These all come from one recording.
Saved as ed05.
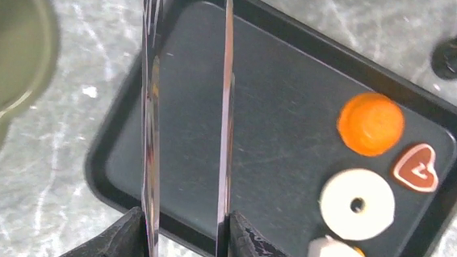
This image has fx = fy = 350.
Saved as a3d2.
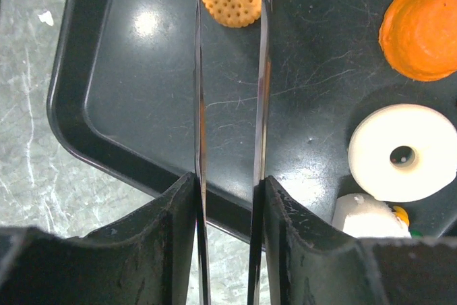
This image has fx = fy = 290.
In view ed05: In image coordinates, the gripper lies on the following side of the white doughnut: left.
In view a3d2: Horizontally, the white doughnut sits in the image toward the right.
